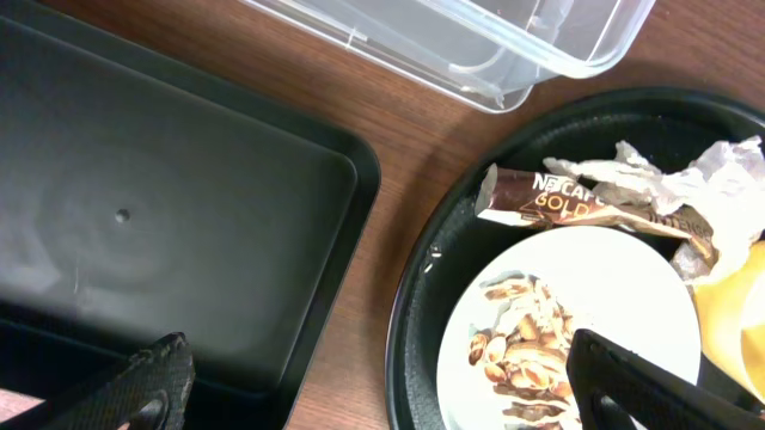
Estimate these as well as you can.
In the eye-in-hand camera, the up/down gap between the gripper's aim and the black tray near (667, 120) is 0.5 inches up.
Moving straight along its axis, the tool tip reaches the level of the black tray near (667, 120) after 8.2 inches.
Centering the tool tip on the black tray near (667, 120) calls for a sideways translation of 8.1 inches right.
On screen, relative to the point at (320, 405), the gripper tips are higher.
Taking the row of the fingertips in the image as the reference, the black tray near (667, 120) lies above it.
